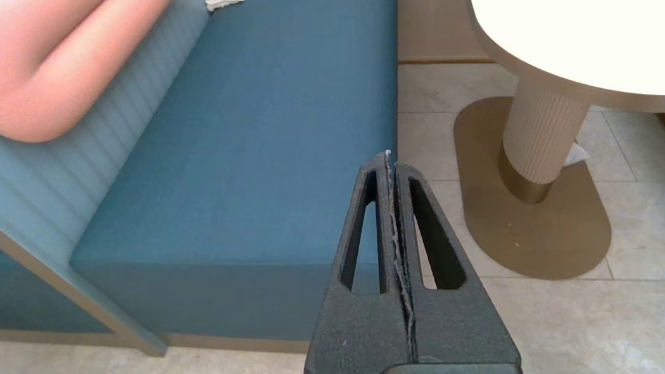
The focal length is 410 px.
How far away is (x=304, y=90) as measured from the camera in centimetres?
82.8

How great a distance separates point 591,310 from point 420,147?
0.64 meters

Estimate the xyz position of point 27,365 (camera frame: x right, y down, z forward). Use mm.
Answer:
(-737, 432, 1025)

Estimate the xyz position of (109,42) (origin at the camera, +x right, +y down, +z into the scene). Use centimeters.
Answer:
(-33.9, -22.0, 63.9)

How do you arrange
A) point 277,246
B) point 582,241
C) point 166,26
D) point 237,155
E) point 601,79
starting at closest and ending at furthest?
point 601,79, point 277,246, point 237,155, point 166,26, point 582,241

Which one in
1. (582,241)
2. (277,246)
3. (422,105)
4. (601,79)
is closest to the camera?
(601,79)

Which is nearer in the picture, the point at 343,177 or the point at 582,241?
the point at 343,177

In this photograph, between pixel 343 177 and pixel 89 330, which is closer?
pixel 343 177

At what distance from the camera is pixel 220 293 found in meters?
0.67

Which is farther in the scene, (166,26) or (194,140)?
(166,26)

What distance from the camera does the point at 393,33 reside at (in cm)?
96.7

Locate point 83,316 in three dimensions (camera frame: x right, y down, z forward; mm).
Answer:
(-480, 250, 813)

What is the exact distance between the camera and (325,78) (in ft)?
2.79

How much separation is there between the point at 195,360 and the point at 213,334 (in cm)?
19.9

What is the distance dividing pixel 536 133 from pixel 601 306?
1.419ft

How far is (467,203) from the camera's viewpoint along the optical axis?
1152mm

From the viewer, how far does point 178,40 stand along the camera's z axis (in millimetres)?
929

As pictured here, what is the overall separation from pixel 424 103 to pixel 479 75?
26.8 cm

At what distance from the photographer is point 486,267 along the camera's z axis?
1.03 m

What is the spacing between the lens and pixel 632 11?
43.1 cm

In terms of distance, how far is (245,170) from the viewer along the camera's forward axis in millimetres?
700

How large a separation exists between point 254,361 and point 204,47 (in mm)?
740

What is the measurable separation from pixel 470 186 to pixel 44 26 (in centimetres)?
102.6
